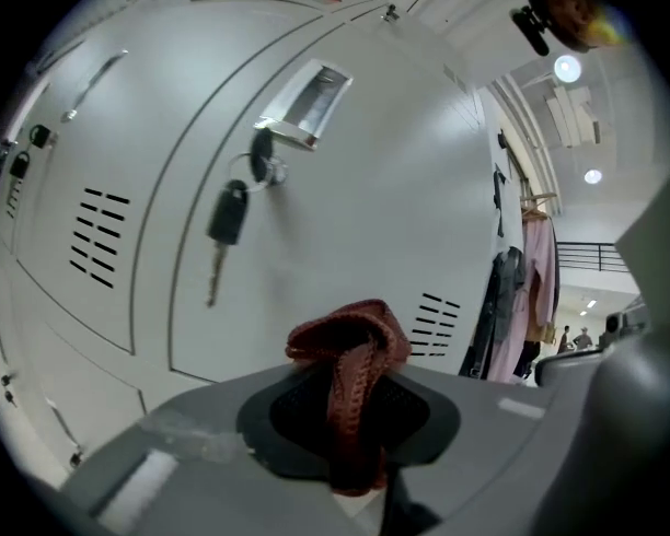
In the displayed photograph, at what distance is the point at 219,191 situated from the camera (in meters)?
0.08

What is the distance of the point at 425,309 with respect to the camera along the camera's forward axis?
0.14 m

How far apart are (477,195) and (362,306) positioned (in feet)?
0.68

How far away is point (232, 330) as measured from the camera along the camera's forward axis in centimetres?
8.8

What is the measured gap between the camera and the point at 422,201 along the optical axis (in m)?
0.13

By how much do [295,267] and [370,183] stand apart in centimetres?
8.1

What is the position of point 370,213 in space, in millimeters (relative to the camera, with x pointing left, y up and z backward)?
(-25, 39, -114)

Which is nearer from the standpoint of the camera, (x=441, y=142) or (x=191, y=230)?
(x=191, y=230)

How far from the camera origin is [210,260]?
0.08 metres

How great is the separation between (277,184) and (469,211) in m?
0.20

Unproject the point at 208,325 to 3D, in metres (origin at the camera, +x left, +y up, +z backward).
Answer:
(0.077, -0.034, -0.083)

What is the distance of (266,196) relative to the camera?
0.09 metres

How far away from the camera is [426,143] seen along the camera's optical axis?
132 millimetres

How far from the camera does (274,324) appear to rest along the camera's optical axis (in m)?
0.10

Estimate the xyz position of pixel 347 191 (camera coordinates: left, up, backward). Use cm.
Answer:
(-0.9, 5.2, -10.8)

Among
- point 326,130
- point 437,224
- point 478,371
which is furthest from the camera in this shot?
point 478,371

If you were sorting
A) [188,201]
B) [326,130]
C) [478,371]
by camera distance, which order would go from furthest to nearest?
[478,371], [326,130], [188,201]

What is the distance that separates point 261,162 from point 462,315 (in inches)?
8.91

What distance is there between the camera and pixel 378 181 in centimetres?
11.5

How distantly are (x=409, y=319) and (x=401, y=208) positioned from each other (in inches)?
3.65

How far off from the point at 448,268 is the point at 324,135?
0.518 ft

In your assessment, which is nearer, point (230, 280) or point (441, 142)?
point (230, 280)
